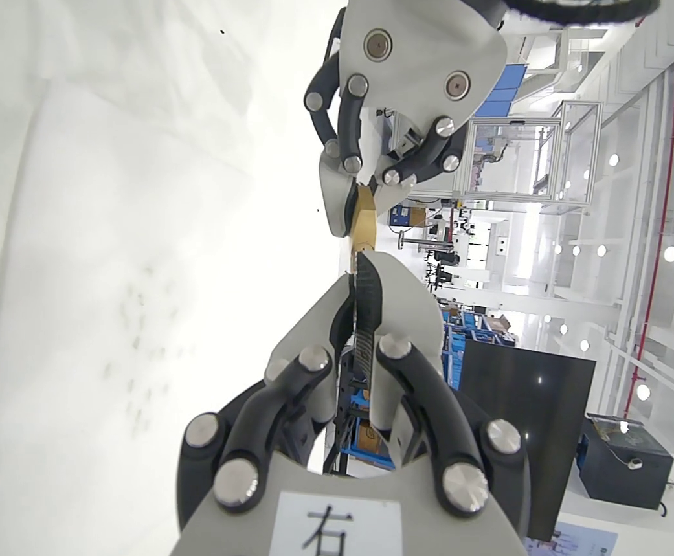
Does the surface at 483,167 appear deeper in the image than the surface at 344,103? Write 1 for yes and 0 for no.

1

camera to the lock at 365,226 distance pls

15.8 cm

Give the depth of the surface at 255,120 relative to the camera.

27.9 cm

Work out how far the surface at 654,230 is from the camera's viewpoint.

458.5 cm

